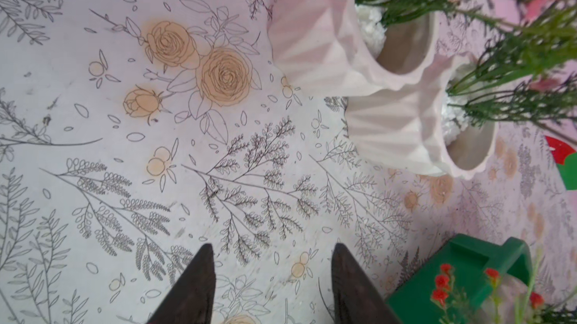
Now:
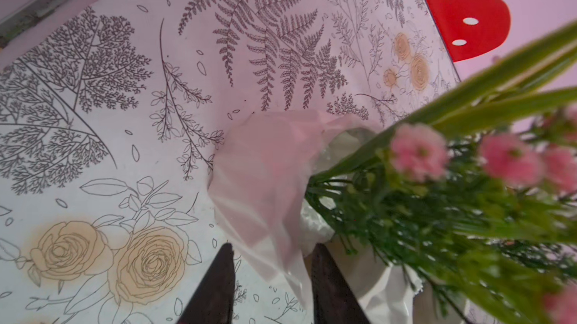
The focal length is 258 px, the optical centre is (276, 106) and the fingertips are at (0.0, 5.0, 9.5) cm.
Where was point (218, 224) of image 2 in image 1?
[274, 63]
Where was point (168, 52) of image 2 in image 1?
out of view
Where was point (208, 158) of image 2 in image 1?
[268, 7]
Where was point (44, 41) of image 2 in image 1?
out of view
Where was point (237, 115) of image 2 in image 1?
out of view
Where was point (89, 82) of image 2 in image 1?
out of view
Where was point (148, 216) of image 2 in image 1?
[224, 37]
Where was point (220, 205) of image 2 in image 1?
[277, 47]
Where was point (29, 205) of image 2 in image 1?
[147, 1]
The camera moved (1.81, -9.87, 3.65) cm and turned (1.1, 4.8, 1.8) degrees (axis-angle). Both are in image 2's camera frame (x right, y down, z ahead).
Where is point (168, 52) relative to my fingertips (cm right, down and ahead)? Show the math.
Match in image 1: out of view, so can't triangulate
Depth ≈ 15.3 cm
Right of the camera ≈ -6.4 cm
Down from the camera ≈ -3.0 cm
Offset = (right, down, depth) − fingertips = (-6.4, -3.0, 15.3) − (0.0, 5.0, 9.5) = (-6.4, -8.0, 5.8) cm
Is that point where the fingertips would close? no
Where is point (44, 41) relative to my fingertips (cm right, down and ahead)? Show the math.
Match in image 1: out of view, so can't triangulate
Depth ≈ 12.3 cm
Right of the camera ≈ -11.0 cm
Down from the camera ≈ -2.9 cm
Offset = (right, down, depth) − fingertips = (-11.0, -2.9, 12.3) − (0.0, 5.0, 9.5) = (-11.0, -7.9, 2.8) cm
Is that point where the fingertips would close? no
